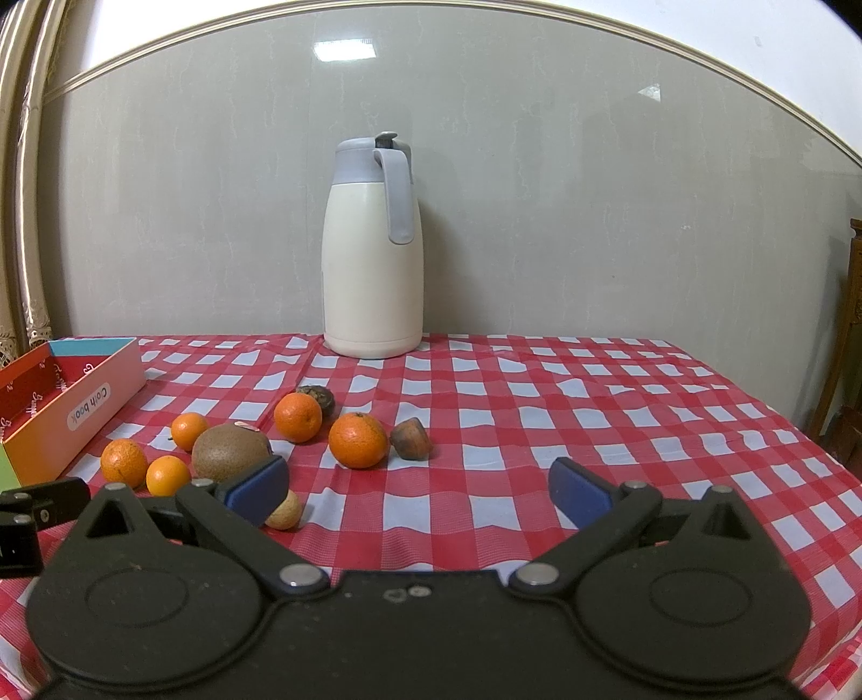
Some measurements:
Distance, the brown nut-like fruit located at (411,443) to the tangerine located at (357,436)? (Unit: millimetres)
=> 39 mm.
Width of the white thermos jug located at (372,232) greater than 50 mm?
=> Yes.
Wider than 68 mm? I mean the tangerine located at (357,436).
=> No.
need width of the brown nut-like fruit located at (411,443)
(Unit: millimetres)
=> 26 mm.
